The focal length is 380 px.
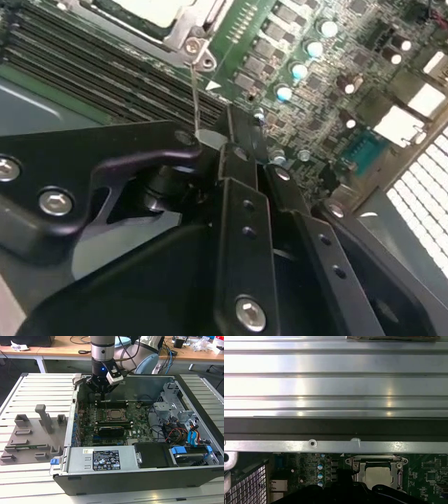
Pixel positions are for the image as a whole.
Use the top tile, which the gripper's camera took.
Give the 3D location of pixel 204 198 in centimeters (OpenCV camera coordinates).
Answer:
(-0.6, 0.9, 10.8)

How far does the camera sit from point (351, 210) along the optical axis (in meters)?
0.234

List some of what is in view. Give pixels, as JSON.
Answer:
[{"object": "thin wire lever", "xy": [195, 92]}]

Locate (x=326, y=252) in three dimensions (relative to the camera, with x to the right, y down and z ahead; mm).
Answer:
(24, 20, 90)

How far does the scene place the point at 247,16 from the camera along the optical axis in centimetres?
19.9

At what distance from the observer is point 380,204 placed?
0.713ft

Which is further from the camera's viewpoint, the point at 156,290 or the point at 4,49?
the point at 4,49

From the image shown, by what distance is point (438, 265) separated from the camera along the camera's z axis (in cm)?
17.2

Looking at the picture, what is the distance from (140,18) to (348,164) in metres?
0.155

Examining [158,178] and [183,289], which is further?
[158,178]

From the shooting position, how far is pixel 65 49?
0.659 ft

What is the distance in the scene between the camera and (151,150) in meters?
0.099

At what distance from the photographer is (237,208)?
9.0cm

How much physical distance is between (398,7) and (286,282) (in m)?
0.179

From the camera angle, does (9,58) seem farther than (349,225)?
Yes

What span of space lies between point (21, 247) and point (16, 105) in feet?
0.547

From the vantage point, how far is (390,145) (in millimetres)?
227

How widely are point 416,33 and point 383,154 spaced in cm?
7.0
